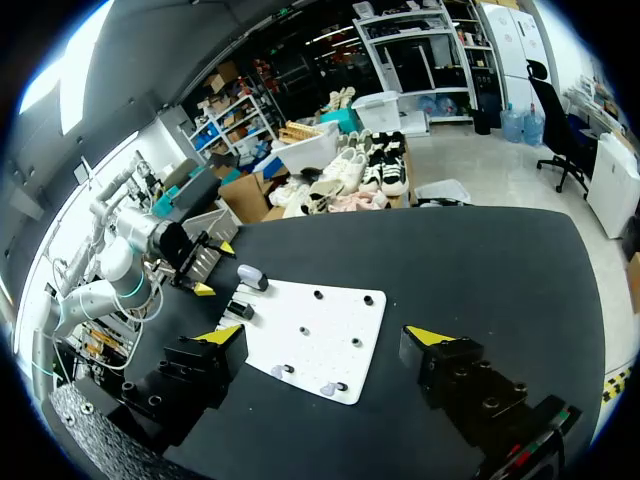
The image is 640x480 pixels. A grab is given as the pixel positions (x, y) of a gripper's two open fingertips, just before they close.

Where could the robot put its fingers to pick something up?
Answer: [[284, 392], [286, 357]]

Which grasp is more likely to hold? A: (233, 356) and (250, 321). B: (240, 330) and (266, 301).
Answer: B

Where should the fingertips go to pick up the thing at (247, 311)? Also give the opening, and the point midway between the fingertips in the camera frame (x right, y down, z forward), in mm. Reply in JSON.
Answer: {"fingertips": [[244, 333], [263, 299]], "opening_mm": 68, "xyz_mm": [-120, 111, 334]}

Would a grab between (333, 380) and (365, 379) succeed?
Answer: No

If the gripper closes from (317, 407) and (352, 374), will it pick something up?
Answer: Yes

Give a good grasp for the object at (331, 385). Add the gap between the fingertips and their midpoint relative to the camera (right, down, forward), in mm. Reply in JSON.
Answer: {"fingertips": [[330, 404], [337, 375]], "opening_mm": 38, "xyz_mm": [12, 164, 210]}

